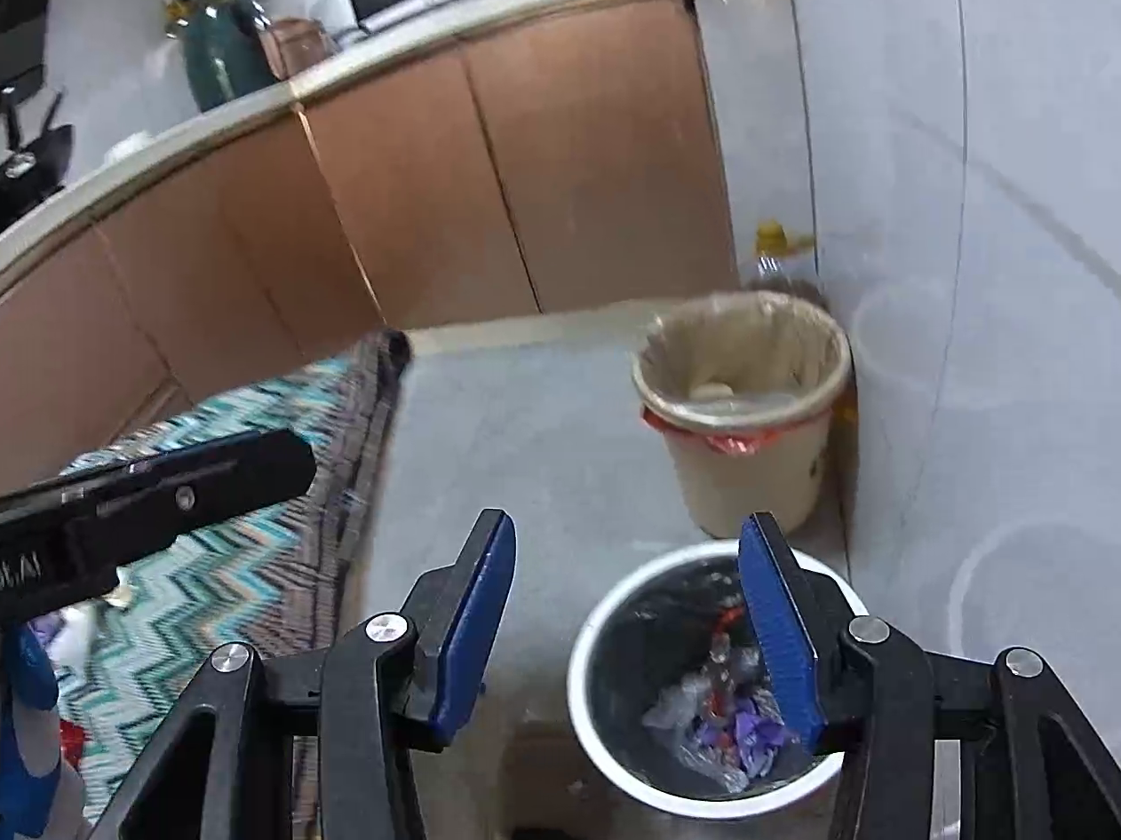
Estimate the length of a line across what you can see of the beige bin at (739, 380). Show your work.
Real span: about 22.0 cm
Edges: (650, 424), (834, 404)
Apparent span = sqrt((834 - 650)^2 + (424 - 404)^2) = 185 px
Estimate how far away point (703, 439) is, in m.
0.595
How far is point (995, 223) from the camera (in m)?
0.204
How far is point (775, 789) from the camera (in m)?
0.287
